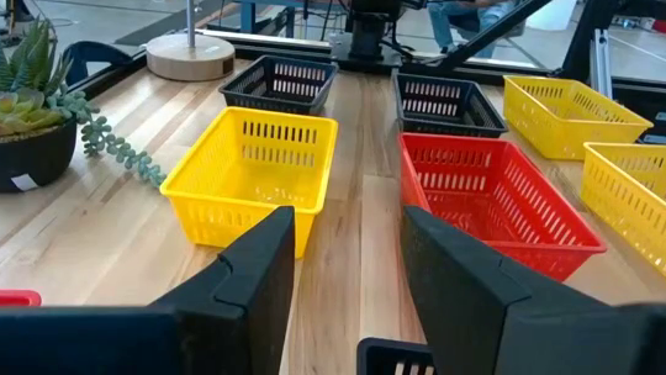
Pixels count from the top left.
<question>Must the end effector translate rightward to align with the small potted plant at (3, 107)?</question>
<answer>nope</answer>
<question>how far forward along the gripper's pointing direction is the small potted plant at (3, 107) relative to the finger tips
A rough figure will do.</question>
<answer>8 inches</answer>
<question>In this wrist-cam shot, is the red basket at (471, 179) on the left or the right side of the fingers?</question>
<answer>right</answer>
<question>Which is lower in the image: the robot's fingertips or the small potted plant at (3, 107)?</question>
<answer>the robot's fingertips</answer>
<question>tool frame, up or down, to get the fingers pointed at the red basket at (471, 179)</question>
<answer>down</answer>
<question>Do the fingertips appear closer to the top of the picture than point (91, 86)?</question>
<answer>nope</answer>
